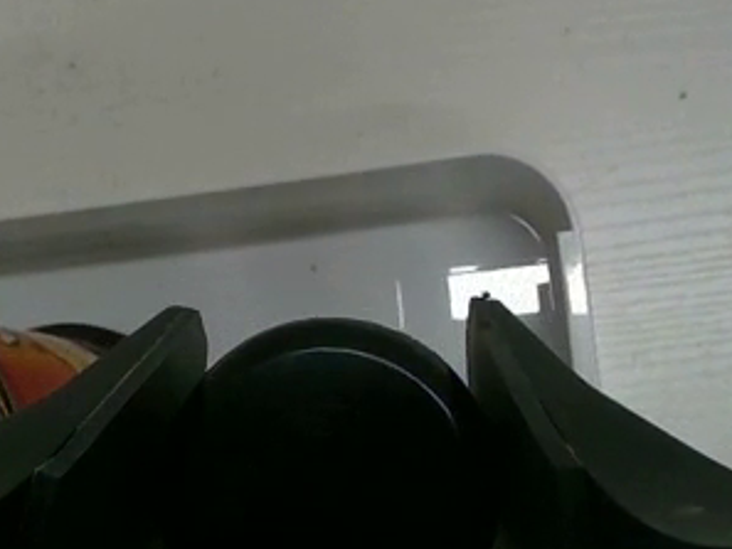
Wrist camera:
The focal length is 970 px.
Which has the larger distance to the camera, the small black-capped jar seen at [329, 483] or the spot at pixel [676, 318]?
The spot at pixel [676, 318].

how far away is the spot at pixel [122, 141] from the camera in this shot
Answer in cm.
24.9 cm.

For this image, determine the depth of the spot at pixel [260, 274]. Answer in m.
0.237 m.

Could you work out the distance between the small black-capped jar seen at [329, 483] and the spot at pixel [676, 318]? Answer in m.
0.132 m.

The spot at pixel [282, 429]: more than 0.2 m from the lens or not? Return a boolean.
False

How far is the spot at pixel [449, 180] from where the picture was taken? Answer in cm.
23.4 cm.

